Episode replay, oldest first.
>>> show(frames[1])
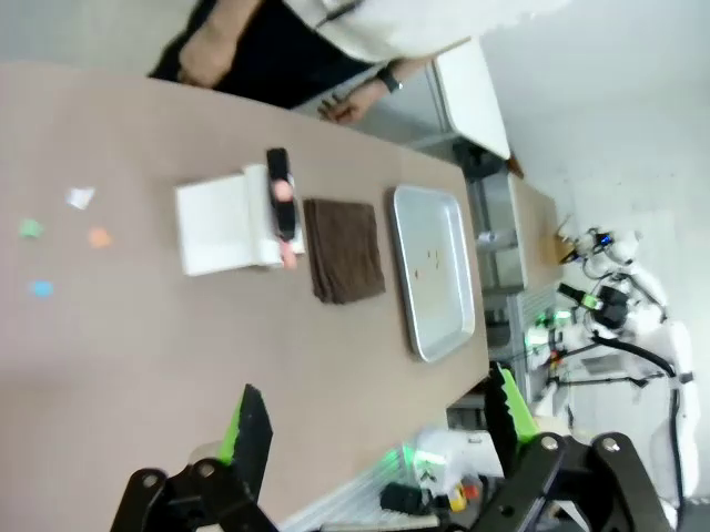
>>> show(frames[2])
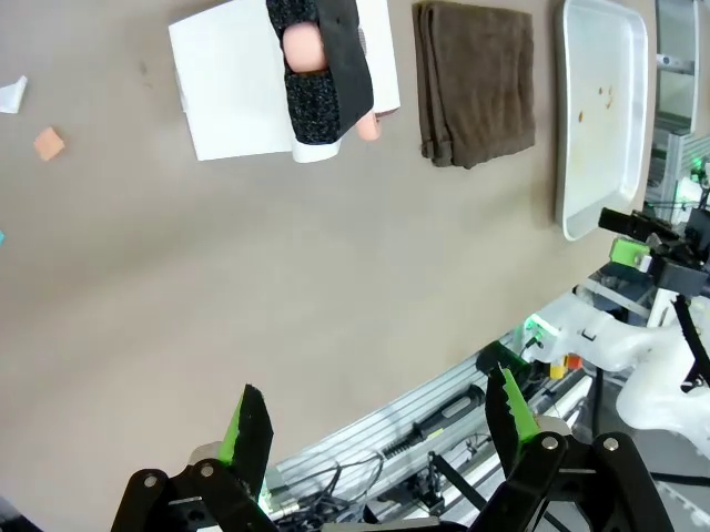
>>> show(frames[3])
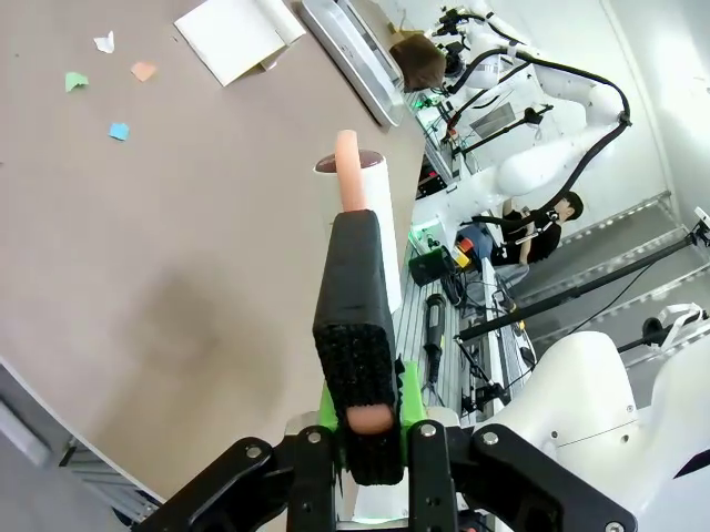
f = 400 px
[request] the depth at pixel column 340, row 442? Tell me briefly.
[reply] 11.4 cm.
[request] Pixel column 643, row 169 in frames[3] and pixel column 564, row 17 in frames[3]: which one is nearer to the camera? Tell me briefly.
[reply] Pixel column 564, row 17 in frames[3], I think.
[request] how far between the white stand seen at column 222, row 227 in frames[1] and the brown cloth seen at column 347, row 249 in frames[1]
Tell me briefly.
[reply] It's about 25.8 cm.
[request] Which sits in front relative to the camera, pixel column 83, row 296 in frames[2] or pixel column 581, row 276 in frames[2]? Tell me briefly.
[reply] That would be pixel column 83, row 296 in frames[2].
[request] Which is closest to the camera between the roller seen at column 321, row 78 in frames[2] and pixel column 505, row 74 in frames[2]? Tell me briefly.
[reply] The roller seen at column 321, row 78 in frames[2] is the nearer one.
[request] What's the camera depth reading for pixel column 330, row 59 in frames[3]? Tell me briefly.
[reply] 72.1 cm from the camera.
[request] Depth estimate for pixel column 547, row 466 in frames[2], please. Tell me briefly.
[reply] 8.1 cm or so.
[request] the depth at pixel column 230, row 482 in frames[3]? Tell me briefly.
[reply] Its depth is about 8.7 cm.
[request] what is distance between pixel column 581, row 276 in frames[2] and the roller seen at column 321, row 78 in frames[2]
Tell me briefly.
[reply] Approximately 69.5 cm.
